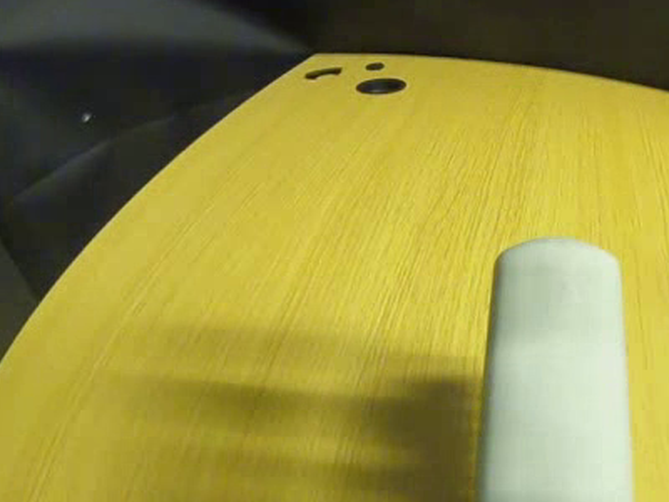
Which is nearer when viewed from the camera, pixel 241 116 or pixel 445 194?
pixel 445 194

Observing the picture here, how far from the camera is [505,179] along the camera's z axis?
38.8 cm

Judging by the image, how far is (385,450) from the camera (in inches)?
8.72

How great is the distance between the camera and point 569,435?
0.338ft

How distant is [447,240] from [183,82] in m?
0.500

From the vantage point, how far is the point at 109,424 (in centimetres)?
26.4

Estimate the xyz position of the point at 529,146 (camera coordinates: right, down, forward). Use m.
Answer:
(0.157, -0.106, 0.431)

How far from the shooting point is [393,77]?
0.592 meters

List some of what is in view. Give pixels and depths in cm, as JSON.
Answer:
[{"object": "broom", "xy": [554, 471], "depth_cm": 9.9}, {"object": "bench", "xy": [281, 320], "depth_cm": 29.8}]

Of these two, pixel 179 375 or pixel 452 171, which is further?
pixel 452 171

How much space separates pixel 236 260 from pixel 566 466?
0.918 ft

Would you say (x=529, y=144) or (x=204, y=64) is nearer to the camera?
(x=529, y=144)

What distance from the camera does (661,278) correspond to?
285 mm

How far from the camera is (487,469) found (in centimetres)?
10.6

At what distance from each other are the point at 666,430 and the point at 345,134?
14.92 inches

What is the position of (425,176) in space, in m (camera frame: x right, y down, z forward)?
(0.065, -0.064, 0.402)

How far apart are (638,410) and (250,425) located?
0.627 ft

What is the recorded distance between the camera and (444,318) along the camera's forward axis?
28.1 cm
